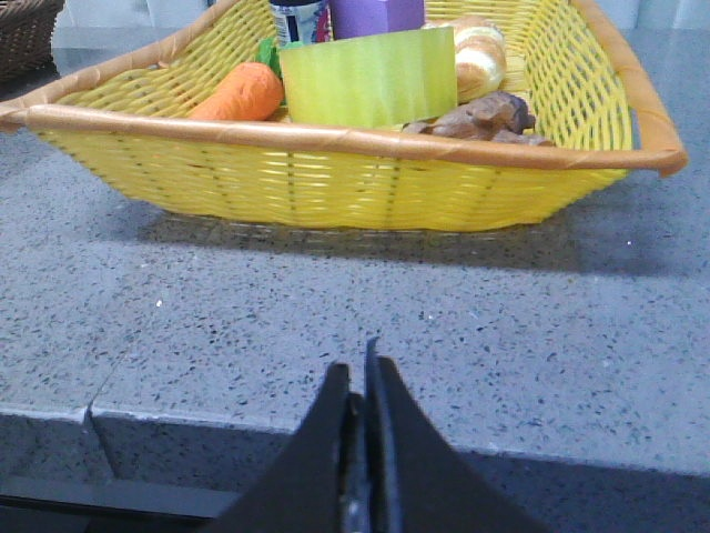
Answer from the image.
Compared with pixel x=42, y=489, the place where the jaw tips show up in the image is higher.
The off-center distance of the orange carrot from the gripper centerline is 7.8 cm to the left.
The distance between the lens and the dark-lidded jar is 43.7 cm.
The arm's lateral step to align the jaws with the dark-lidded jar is 4.8 cm to the left.
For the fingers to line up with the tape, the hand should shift 0.4 cm to the right.
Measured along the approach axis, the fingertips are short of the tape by 22.5 cm.
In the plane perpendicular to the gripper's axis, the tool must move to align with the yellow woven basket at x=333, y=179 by 1.2 cm to the left and 1.6 cm up.
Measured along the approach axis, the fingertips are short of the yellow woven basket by 14.3 cm.
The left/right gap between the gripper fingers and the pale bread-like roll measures 8.6 cm to the right.
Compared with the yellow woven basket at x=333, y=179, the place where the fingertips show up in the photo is lower.
